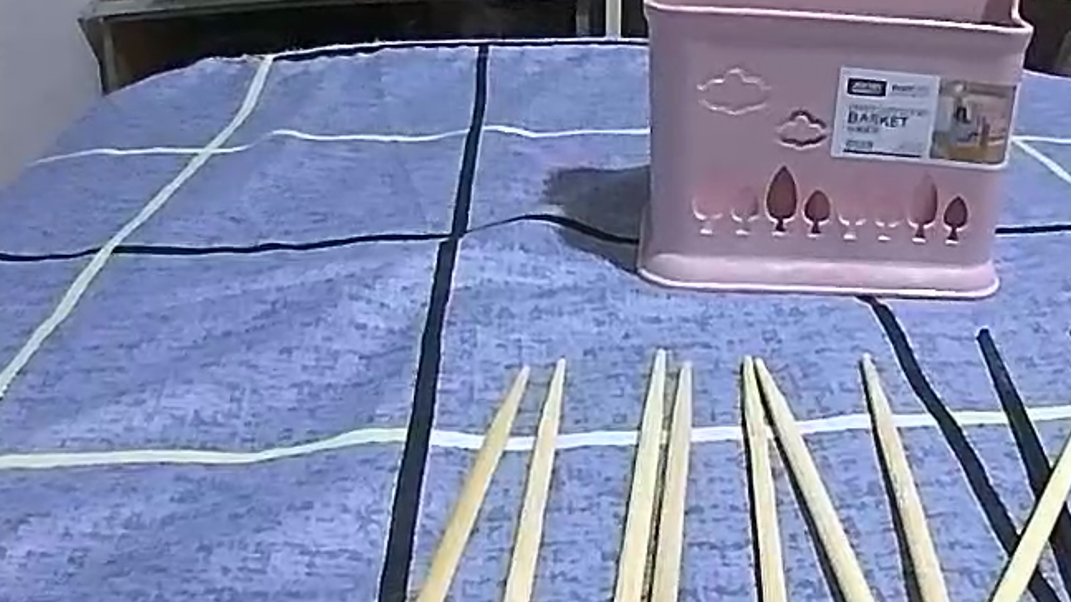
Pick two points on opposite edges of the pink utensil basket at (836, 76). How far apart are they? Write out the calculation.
Real size ≈ 13.8 cm
Edge pixels: (650, 99), (1013, 111)
Size in the image = sqrt((1013 - 650)^2 + (111 - 99)^2) = 363 px
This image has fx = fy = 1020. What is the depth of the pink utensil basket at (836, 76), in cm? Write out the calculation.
Distance from the camera = focal length * real size / size in the image = 1020 * 13.8 / 363 = 38.8 cm
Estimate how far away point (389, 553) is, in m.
0.251
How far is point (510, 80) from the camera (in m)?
0.658
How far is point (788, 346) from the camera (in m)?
0.352
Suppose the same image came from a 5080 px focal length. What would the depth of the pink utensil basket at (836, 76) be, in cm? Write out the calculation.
Distance from the camera = focal length * real size / size in the image = 5080 * 13.8 / 363 = 193.1 cm
